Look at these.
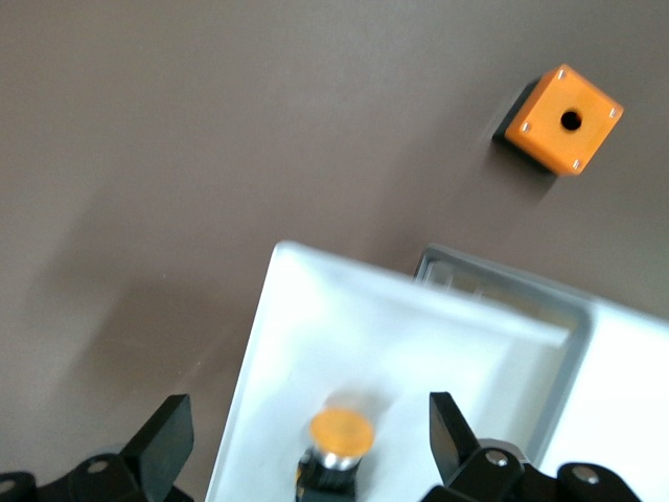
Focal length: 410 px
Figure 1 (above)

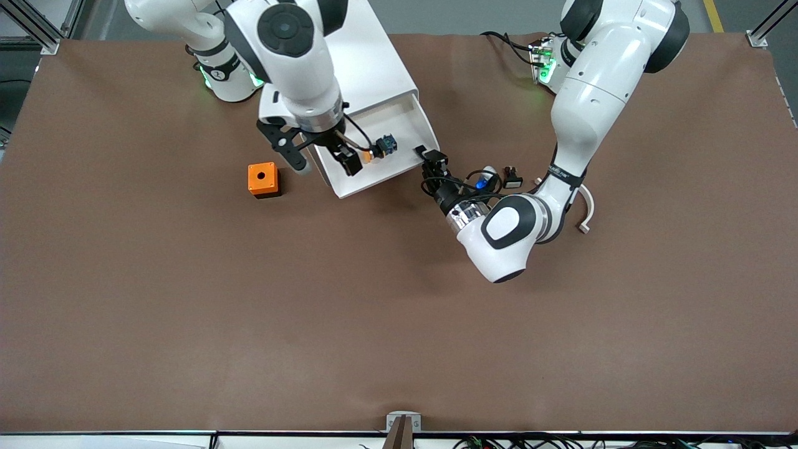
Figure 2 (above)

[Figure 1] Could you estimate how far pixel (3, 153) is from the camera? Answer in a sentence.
Pixel (3, 153) is at a depth of 42.0 cm.
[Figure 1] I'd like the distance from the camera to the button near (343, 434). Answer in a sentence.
From the lens, the button near (343, 434) is about 25.1 cm away.
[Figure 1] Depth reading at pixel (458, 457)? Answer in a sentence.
Measured from the camera, pixel (458, 457) is 11.3 cm away.
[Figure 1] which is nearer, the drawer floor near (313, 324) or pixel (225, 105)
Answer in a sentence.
Of the drawer floor near (313, 324) and pixel (225, 105), the lower depth value goes to the drawer floor near (313, 324).
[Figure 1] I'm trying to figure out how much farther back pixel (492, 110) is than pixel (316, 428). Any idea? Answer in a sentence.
Measured from the camera, pixel (492, 110) sits behind pixel (316, 428) by 18.3 cm.
